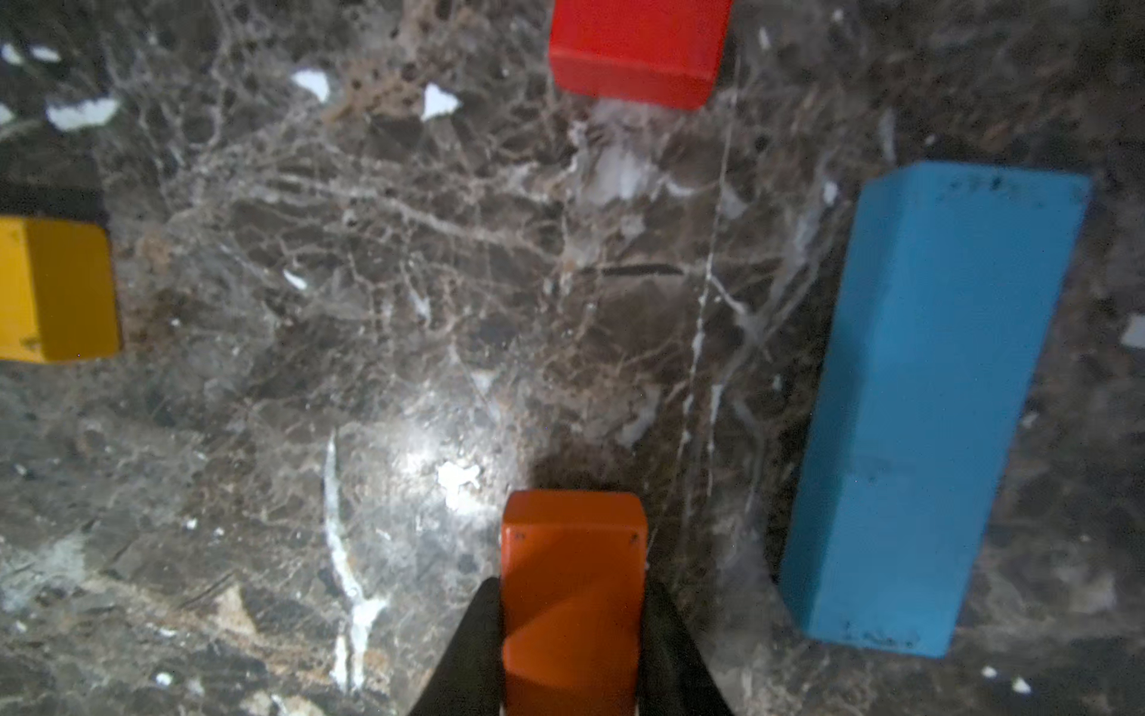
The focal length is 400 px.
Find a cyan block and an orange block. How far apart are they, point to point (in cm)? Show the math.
Cyan block: pixel (964, 234), depth ≈ 6.7 cm
Orange block: pixel (574, 538), depth ≈ 8.0 cm
Gap across the image ≈ 8.4 cm
Depth gap = 8.0 - 6.7 = 1.3 cm
Straight-line distance = sqrt(gap across the image^2 + depth gap^2) = sqrt(8.4^2 + 1.3^2) = 8.5 cm
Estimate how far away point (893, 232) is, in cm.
6.9
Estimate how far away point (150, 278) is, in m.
0.099
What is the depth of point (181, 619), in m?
0.117
